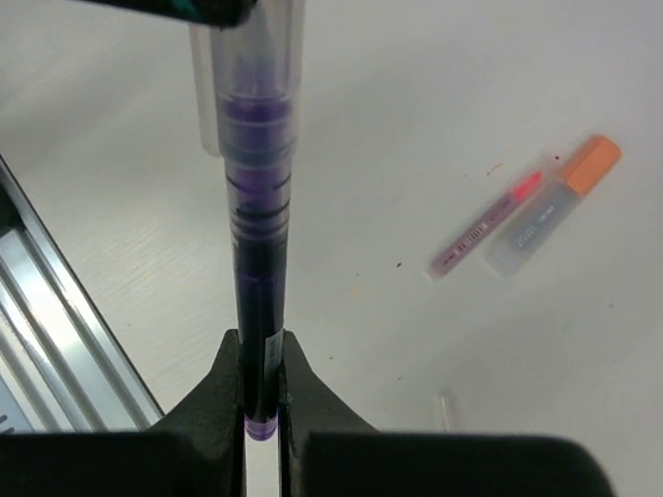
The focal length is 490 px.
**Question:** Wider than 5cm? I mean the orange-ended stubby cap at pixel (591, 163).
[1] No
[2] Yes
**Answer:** 1

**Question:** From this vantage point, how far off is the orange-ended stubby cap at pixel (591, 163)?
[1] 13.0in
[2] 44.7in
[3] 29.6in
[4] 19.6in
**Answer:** 1

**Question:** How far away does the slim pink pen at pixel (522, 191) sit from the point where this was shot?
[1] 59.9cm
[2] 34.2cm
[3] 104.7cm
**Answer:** 2

